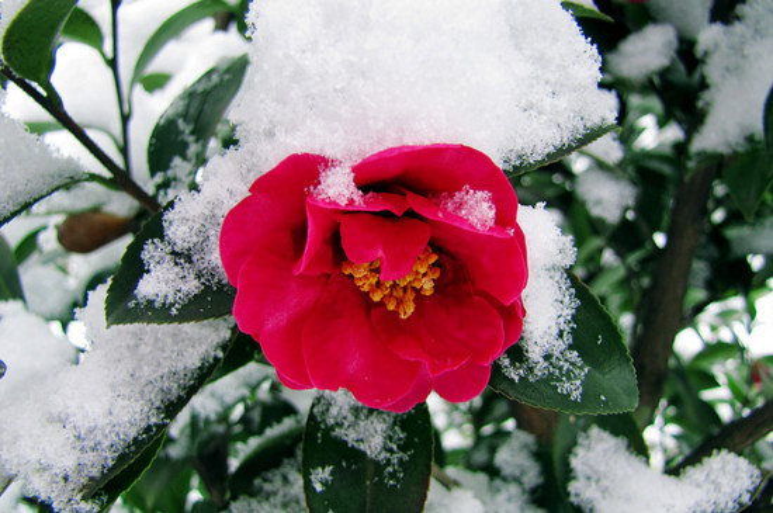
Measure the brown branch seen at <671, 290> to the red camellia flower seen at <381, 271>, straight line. I'd say 189 mm.
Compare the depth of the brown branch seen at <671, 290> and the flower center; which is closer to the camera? That would be the flower center.
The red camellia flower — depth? About 184 mm from the camera.
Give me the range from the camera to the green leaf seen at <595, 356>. Somewhere near 211 mm.
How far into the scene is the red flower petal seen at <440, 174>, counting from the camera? I'd estimate 182 mm.
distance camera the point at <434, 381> Close to 205 mm.
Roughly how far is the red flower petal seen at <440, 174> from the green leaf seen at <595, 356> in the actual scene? 66 mm or so.
